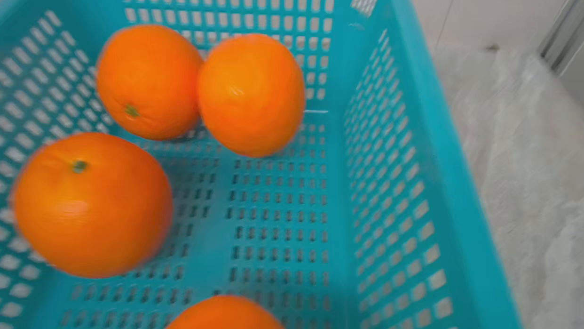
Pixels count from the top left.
1. Depth to the dimpled orange at pixel (251, 89), please. Measure in metres. Round it. Format: JSON
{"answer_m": 0.20}
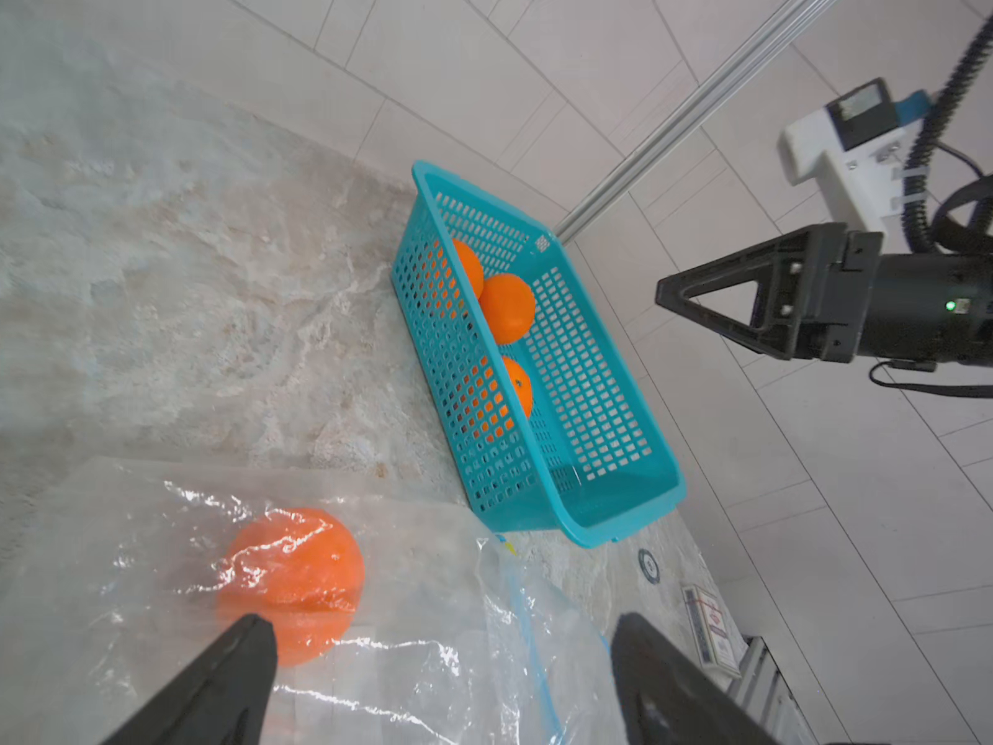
2. Depth to the basket at pixel (582, 472), please. Measure in metres. Round it. Format: JSON
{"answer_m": 0.51}
